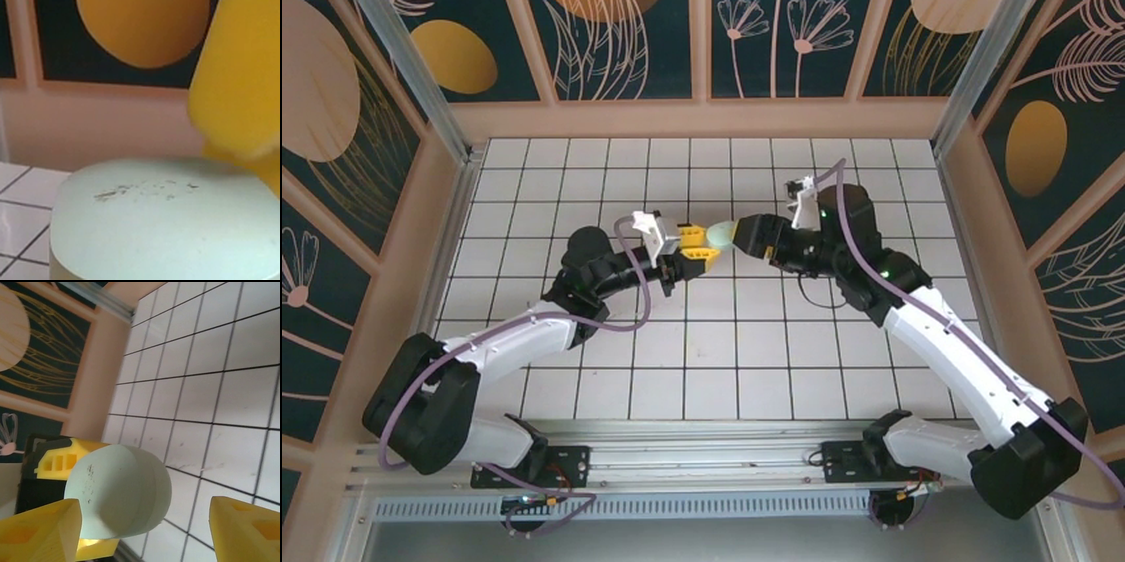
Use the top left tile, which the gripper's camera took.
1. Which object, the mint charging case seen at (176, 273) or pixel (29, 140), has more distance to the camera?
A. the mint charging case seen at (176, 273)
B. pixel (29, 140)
B
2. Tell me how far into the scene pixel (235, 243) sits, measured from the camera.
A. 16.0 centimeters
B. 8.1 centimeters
B
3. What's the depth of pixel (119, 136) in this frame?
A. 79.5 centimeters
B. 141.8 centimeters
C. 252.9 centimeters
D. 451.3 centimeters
A
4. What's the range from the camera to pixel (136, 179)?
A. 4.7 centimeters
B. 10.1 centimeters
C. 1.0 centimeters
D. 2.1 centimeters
B
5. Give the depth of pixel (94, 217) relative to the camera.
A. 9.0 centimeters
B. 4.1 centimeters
A
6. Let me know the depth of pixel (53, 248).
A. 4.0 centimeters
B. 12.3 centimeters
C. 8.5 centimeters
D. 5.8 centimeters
C
